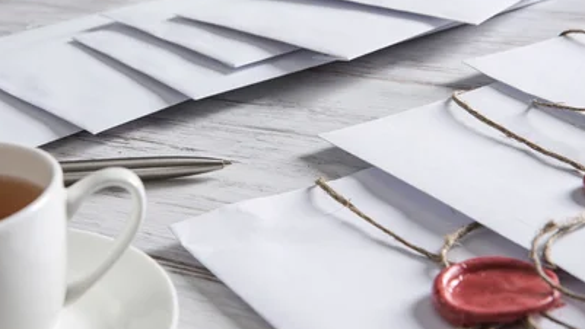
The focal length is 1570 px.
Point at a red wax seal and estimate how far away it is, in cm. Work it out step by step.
Position in the image: (492, 291)
Edge pixels: (434, 294), (558, 291)
Apparent span = √((558 - 434)² + (294 - 291)²) = 124 px
Physical span ≈ 4.1 cm
Distance from the camera = focal length · physical span / apparent span = 1570 · 4.1 / 124 = 51.9 cm
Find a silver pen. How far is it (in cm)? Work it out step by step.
Position in the image: (145, 166)
Edge pixels: (62, 168), (229, 163)
Apparent span = √((229 - 62)² + (168 - 163)²) = 167 px
Physical span ≈ 6.7 cm
Distance from the camera = focal length · physical span / apparent span = 1570 · 6.7 / 167 = 63.0 cm
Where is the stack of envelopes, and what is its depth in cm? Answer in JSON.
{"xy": [228, 31], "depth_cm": 74.5}
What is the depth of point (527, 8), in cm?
78.8
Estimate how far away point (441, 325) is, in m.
0.521
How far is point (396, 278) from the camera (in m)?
0.544
